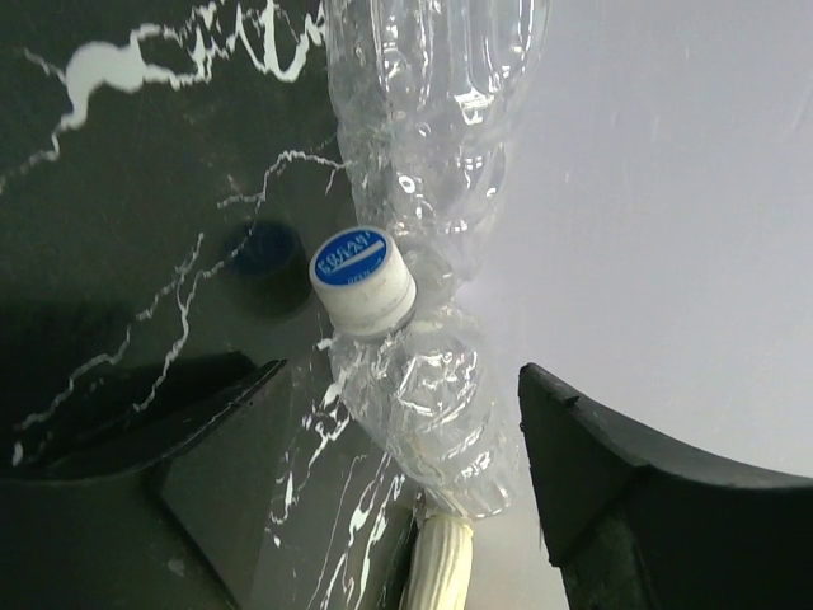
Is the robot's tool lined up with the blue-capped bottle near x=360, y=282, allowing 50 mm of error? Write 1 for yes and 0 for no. 1
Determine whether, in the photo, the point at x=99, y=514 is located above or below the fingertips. In the photo, the point at x=99, y=514 is below the fingertips.
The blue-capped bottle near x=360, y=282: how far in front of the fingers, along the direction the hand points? The blue-capped bottle near x=360, y=282: 2.1 cm.
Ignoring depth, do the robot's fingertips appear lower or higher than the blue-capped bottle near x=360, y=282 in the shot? The robot's fingertips are lower in the shot.
